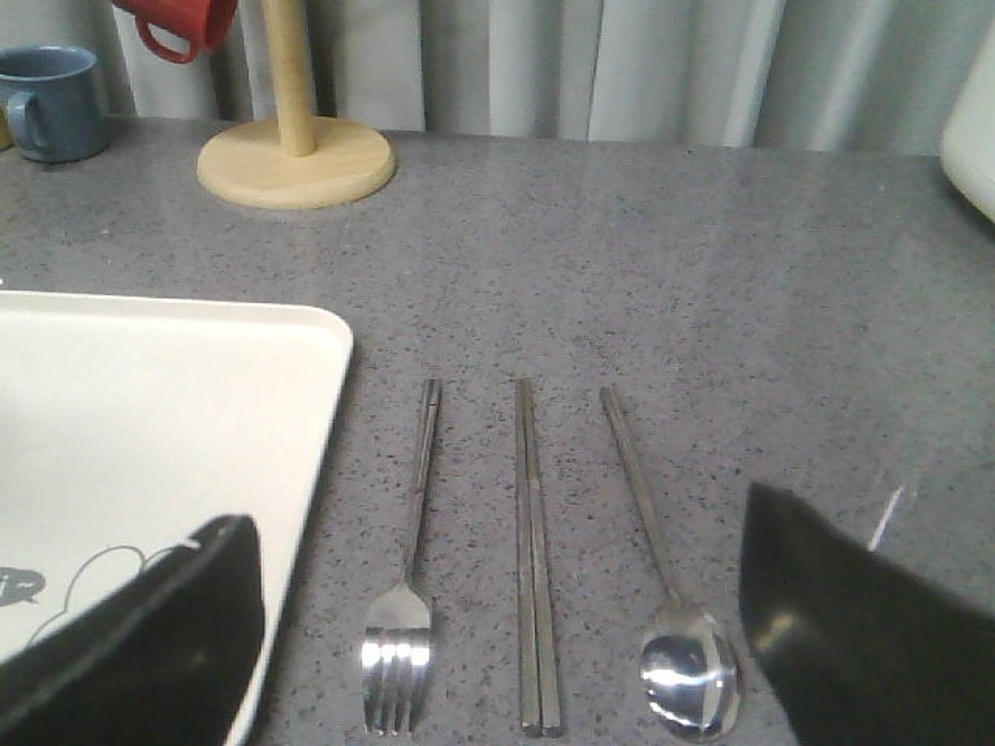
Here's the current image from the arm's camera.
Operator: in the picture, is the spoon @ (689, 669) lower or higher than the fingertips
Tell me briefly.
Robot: In the picture, the spoon @ (689, 669) appears lower than the fingertips.
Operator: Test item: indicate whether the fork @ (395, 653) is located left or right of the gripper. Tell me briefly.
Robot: left
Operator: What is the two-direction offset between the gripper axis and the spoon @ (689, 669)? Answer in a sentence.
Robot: Go 69 millimeters right and 140 millimeters down.
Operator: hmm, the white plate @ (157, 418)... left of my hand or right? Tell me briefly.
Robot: Left, I think.
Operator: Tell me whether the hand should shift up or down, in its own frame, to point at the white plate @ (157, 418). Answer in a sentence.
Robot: Go down.
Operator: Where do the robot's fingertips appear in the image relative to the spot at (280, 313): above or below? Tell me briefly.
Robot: The robot's fingertips appear below the spot at (280, 313) in the image.
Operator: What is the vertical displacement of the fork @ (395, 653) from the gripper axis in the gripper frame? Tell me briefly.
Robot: Should be 132 millimeters down.
